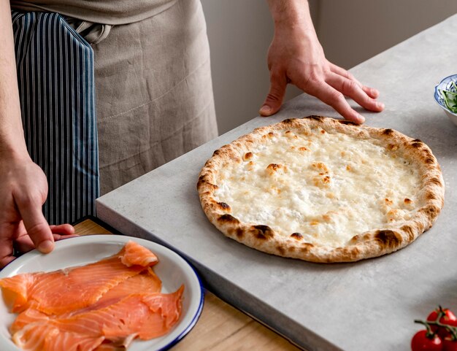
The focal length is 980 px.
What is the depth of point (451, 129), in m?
1.383
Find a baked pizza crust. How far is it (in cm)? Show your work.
Pixel: (296, 241)
Endpoints: (201, 197), (442, 195)
Size in pixels = sqrt((442 - 201)^2 + (197 - 195)^2) = 241 px
Actual size: about 28.8 cm
Distance from the camera = focal length * actual size / size in pixels = 980 * 28.8 / 241 = 117.1 cm
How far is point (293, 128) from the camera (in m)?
1.369
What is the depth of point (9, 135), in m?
1.204
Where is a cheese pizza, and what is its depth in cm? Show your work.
Pixel: (322, 190)
Endpoints: (197, 186), (442, 190)
Size in pixels = sqrt((442 - 197)^2 + (190 - 186)^2) = 245 px
Actual size: about 30.8 cm
Distance from the camera = focal length * actual size / size in pixels = 980 * 30.8 / 245 = 123.2 cm
